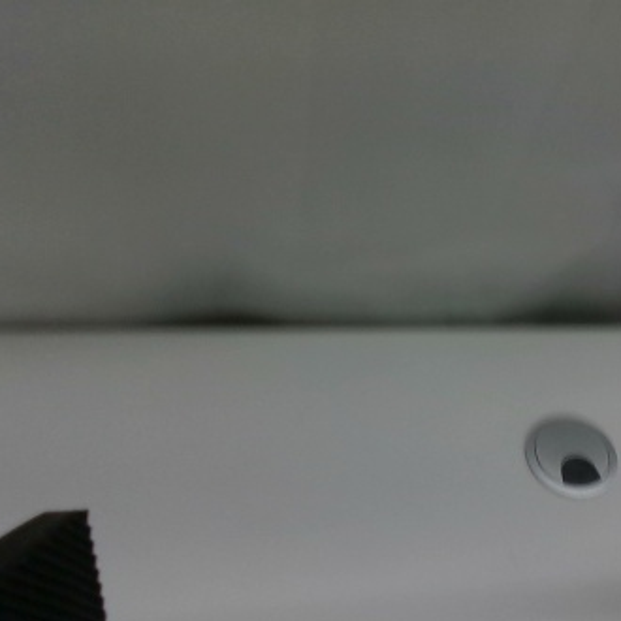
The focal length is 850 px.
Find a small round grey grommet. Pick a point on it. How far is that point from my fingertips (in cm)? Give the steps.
Where the fingertips would meet: pixel (461, 572), depth ≈ 11.9 cm
Small round grey grommet: pixel (569, 450), depth ≈ 51.8 cm
Ahead = object depth − fingertip depth = 51.8 − 11.9 = 39.9 cm
Right of the fingertips ≈ 9.0 cm
Down from the fingertips ≈ 3.3 cm
Straight-line distance = √(ahead² + right² + down²) = √(39.9² + 9.0² + 3.3²) = 41.0 cm
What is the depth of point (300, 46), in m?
0.428
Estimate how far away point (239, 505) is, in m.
0.466
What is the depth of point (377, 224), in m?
0.538
